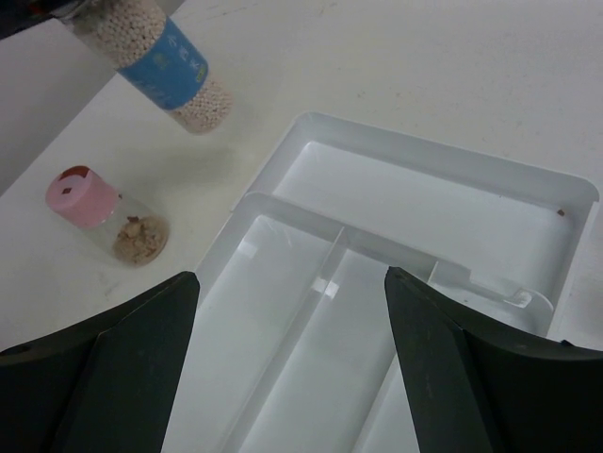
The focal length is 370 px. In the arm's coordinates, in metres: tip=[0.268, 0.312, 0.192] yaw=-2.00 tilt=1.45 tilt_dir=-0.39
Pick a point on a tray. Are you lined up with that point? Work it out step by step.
Tray: at (292, 370)
Going straight down, the gripper lands at: (355, 367)
Error right in the picture ≈ -0.050 m
Error up in the picture ≈ 0.001 m
Picture right, in the arm's axes = (cos(yaw), sin(yaw)) = (cos(-2.00), sin(-2.00)) = (-0.416, -0.909)
Picture up, in the arm's axes = (-sin(yaw), cos(yaw)) = (0.909, -0.416)
Move = error right * picture right + error up * picture up = -0.050 * (-0.416, -0.909) + 0.001 * (0.909, -0.416) = (0.022, 0.045) m
New position = tip + move = (0.268, 0.312) + (0.022, 0.045) = (0.290, 0.357) m
Distance to move = sqrt(0.022^2 + 0.045^2) = 0.050 m
Lined up (within 0.02 m)? 0.050 >= 0.02, so no
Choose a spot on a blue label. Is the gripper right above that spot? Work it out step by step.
Blue label: at (171, 73)
Going straight down, the gripper lands at: (355, 367)
Error right in the picture ≈ -0.101 m
Error up in the picture ≈ 0.190 m
Picture right, in the arm's axes = (cos(yaw), sin(yaw)) = (cos(-2.00), sin(-2.00)) = (-0.416, -0.909)
Picture up, in the arm's axes = (-sin(yaw), cos(yaw)) = (0.909, -0.416)
Move = error right * picture right + error up * picture up = -0.101 * (-0.416, -0.909) + 0.190 * (0.909, -0.416) = (0.215, 0.013) m
New position = tip + move = (0.268, 0.312) + (0.215, 0.013) = (0.483, 0.325) m
Distance to move = sqrt(0.215^2 + 0.013^2) = 0.215 m
Lined up (within 0.02 m)? 0.215 >= 0.02, so no
